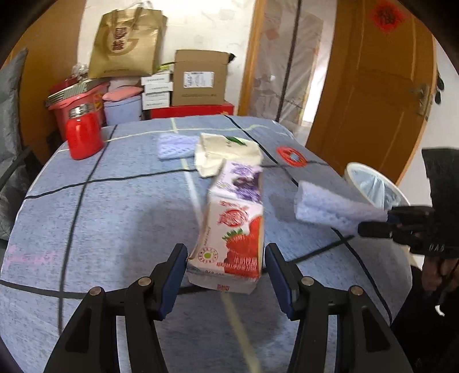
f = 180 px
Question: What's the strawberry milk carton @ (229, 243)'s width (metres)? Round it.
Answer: about 0.05 m

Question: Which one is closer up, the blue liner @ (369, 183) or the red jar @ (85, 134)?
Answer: the red jar

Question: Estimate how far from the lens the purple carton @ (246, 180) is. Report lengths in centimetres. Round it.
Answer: about 19 cm

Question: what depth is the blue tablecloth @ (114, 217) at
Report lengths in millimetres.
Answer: about 167 mm

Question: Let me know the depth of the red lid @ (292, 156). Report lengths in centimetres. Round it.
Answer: about 23 cm

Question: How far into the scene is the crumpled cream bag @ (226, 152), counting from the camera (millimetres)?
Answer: about 247 mm

